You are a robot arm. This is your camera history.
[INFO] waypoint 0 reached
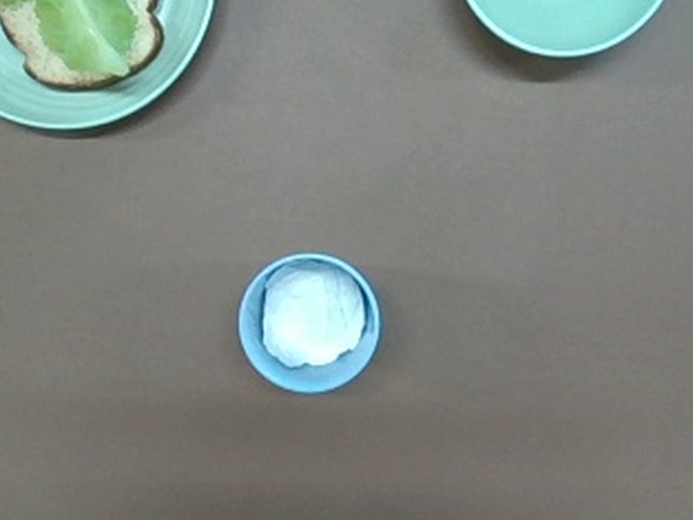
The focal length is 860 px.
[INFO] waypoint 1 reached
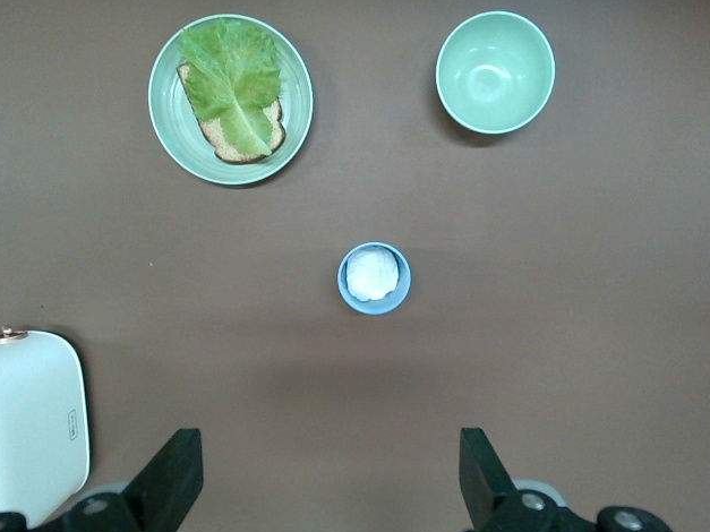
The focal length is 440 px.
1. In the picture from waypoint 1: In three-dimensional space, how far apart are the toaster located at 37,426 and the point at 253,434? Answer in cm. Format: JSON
{"result_cm": 25.0}
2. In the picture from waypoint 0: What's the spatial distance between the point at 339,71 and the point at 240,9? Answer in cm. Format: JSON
{"result_cm": 7.7}
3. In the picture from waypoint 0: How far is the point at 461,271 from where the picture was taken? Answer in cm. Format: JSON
{"result_cm": 58.0}
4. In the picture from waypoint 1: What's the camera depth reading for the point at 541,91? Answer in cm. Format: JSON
{"result_cm": 50.8}
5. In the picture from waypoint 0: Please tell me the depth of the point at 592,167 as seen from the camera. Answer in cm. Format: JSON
{"result_cm": 57.5}
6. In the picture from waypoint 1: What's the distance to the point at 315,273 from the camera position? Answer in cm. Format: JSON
{"result_cm": 58.0}
